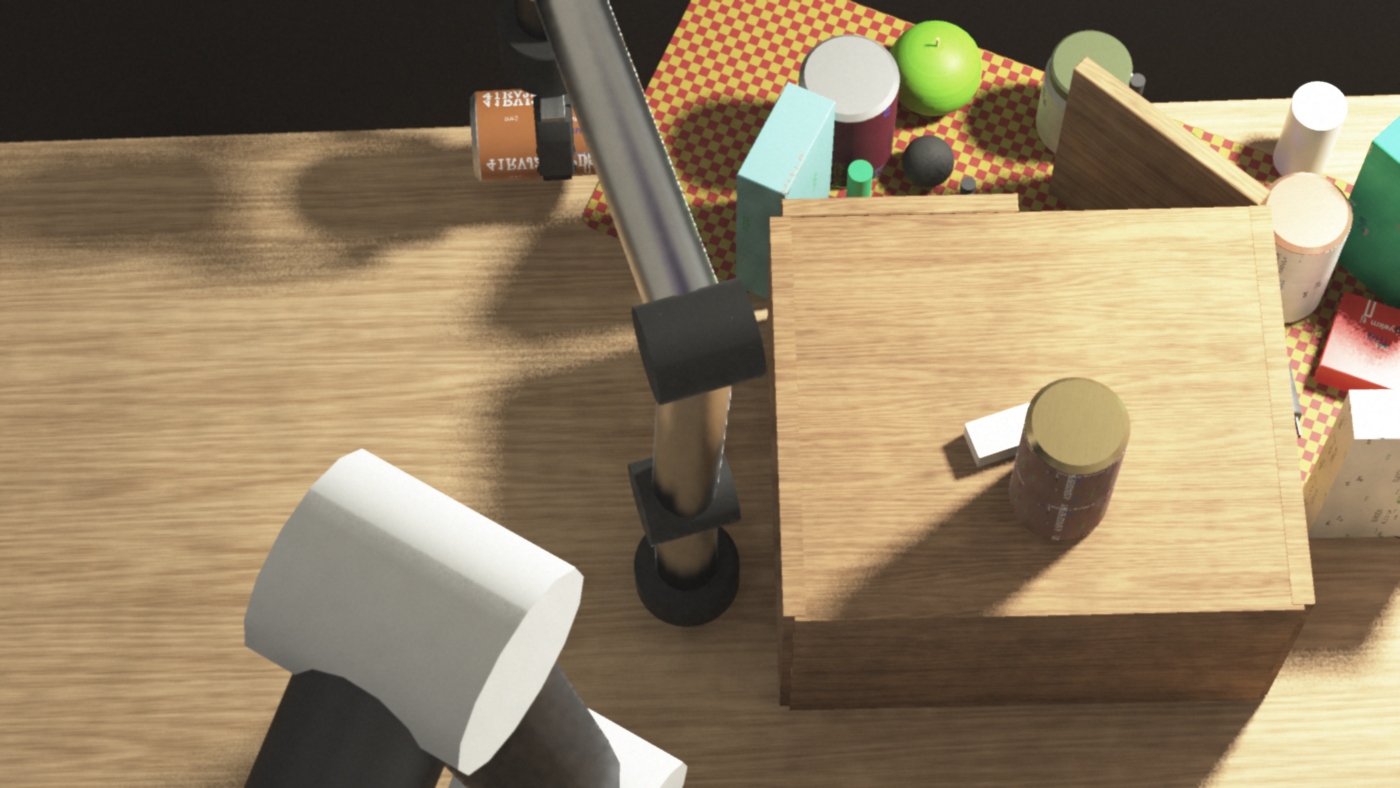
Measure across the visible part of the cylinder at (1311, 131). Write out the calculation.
True size ≈ 4.0 cm
Edges: (1284, 122), (1335, 140)
Apparent size = √((1335 − 1284)² + (140 − 122)²) = 54 px
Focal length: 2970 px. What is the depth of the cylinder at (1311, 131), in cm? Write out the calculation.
Distance from the camera = focal length × true size ÷ apparent size = 2970 × 4.0 ÷ 54 = 220.0 cm
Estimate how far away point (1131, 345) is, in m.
2.00
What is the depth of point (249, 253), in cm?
224.9
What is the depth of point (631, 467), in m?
1.97
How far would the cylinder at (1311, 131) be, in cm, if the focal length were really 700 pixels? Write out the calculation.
Distance from the camera = focal length × true size ÷ apparent size = 700 × 4.0 ÷ 54 = 51.9 cm
